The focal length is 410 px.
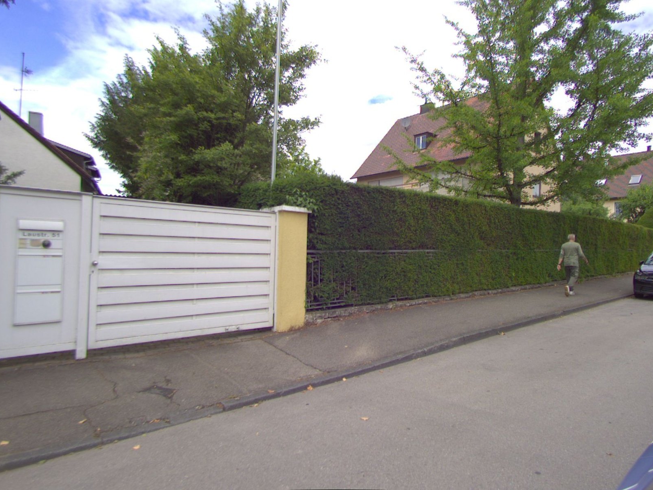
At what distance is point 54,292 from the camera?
4807 mm

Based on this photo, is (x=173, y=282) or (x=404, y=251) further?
(x=404, y=251)

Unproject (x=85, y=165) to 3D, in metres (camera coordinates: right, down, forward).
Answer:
(-18.01, -5.72, 30.86)

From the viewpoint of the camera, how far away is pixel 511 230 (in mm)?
11266

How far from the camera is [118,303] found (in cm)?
527

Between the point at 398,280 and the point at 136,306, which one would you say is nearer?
the point at 136,306

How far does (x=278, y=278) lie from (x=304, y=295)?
1.69 feet

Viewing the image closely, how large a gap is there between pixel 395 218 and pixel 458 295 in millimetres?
2921

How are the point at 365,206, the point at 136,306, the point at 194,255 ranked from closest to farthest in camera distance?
the point at 136,306
the point at 194,255
the point at 365,206

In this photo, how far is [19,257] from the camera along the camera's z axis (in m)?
4.61

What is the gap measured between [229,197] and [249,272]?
3.68 metres

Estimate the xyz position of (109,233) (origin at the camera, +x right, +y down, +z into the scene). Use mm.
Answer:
(-2711, -142, 5179)

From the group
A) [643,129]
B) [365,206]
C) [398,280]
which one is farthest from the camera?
[643,129]

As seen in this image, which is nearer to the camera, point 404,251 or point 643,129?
point 404,251

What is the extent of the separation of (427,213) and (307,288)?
3406mm

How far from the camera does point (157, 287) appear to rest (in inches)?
218

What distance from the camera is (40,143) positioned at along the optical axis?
24.9 meters

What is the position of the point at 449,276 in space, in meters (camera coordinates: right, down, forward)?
(2.94, 0.72, 9.54)

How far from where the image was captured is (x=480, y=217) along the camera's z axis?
33.2 feet

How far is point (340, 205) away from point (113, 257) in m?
3.73

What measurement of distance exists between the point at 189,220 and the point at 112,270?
117 centimetres

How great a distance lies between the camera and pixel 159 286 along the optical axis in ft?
18.3

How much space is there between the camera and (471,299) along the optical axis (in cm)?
944
